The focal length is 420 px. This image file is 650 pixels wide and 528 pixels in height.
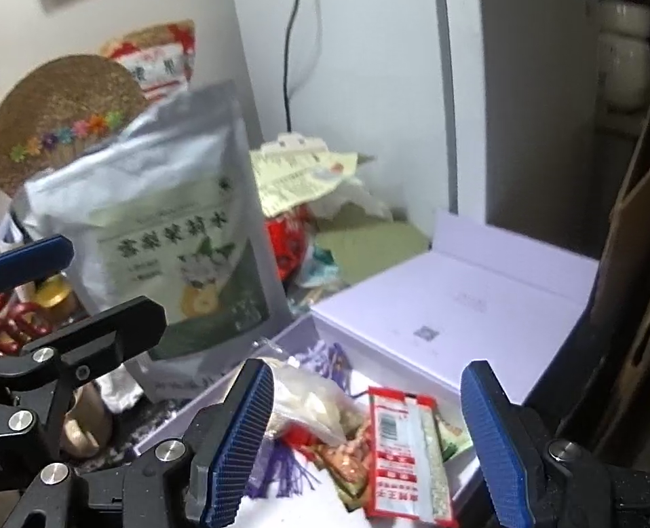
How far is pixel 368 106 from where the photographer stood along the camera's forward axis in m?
0.546

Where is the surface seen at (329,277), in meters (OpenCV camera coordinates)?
(0.005, 0.016, 0.486)

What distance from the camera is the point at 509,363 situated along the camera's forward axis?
12.98 inches

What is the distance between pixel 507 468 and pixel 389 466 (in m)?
0.201

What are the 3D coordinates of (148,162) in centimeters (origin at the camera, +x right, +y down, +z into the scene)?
(-14.2, -7.9, 30.6)

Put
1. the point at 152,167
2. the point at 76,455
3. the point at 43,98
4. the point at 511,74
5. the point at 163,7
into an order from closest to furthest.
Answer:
the point at 152,167 < the point at 76,455 < the point at 511,74 < the point at 43,98 < the point at 163,7

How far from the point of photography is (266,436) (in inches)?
13.52

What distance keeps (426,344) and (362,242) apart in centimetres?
20.2

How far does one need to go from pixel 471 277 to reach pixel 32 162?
62.9 cm

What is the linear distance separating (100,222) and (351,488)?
278 mm

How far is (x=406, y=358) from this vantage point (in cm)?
34.5

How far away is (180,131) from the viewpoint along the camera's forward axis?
30.7 centimetres

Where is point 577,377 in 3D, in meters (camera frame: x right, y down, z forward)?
(0.250, 0.116, 0.353)

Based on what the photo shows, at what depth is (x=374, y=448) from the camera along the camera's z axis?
26.6 centimetres

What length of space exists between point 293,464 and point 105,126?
1.729 feet

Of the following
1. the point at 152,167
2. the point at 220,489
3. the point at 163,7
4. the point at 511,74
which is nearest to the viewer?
the point at 220,489

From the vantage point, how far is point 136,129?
29.4cm

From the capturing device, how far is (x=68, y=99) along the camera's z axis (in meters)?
0.482

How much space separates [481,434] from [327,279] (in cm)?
39.4

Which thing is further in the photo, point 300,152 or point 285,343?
point 300,152

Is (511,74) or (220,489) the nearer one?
(220,489)

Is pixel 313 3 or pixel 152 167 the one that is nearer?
pixel 152 167

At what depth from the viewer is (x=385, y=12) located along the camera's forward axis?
435 millimetres
